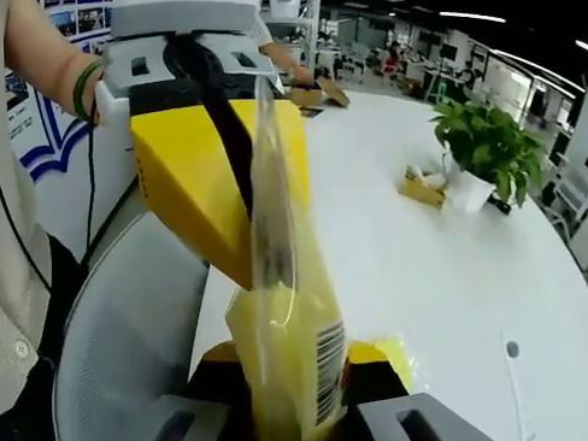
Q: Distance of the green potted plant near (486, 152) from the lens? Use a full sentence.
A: Measured from the camera, the green potted plant near (486, 152) is 0.446 metres away.
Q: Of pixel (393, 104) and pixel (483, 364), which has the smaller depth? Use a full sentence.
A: The nearer to the camera, of pixel (393, 104) and pixel (483, 364), is pixel (483, 364).
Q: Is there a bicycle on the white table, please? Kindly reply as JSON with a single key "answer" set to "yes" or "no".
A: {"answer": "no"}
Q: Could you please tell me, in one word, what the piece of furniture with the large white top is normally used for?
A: Working
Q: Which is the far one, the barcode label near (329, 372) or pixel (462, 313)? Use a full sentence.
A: Seen from the camera, of the barcode label near (329, 372) and pixel (462, 313) the further one is pixel (462, 313).
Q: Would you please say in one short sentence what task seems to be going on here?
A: A gripper seems to be handling a clear and yellow plastic package above a table.
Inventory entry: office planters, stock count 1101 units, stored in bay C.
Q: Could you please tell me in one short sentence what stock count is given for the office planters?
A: The stock count given for the office planters is 1101 units.
